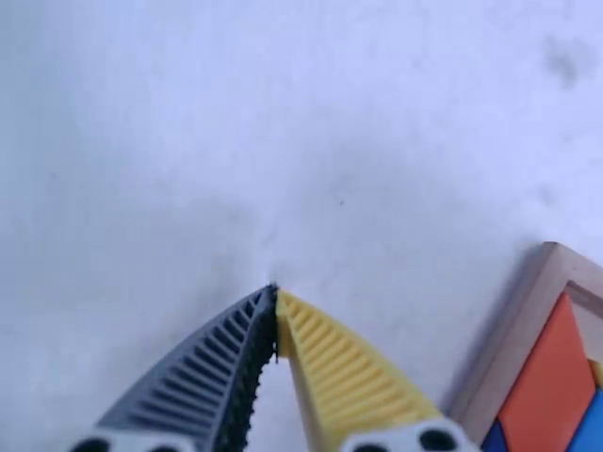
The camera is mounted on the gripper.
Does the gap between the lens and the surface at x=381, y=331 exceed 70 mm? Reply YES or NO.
YES.
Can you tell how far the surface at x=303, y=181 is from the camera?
15.8 cm.
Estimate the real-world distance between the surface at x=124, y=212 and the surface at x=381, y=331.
10.3 cm.
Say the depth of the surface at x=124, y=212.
15.6 cm.
